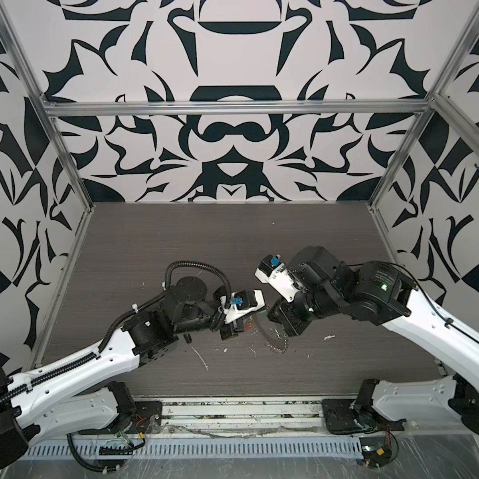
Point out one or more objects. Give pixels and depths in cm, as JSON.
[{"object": "small green circuit board", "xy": [372, 448], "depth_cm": 72.9}, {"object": "white slotted cable duct", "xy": [285, 446], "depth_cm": 72.1}]
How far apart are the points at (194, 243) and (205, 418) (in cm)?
54.3
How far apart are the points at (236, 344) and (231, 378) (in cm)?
9.2
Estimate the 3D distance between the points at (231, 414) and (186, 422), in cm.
11.5
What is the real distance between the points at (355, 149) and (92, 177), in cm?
99.3
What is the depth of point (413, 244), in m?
1.03
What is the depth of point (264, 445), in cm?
72.2
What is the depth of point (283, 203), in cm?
125.7
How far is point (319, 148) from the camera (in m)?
1.09
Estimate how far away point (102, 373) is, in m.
0.48
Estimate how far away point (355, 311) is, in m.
0.43
